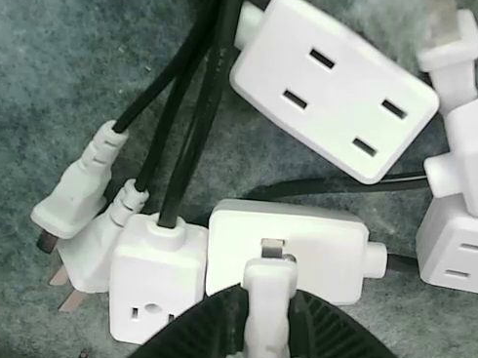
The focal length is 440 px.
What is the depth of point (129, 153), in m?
0.15
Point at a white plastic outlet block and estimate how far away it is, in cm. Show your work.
Position in the image: (325, 251)
Edge pixels: (208, 245), (386, 260)
Span in pixels = sqrt((386 - 208)^2 + (260 - 245)^2) = 179 px
Real span ≈ 5.9 cm
Depth = focal length * real span / span in pixels = 440 * 5.9 / 179 = 14.5 cm
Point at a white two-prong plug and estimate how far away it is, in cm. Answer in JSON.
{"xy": [271, 280], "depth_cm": 11.7}
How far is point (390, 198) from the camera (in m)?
0.14
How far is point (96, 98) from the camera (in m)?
0.14
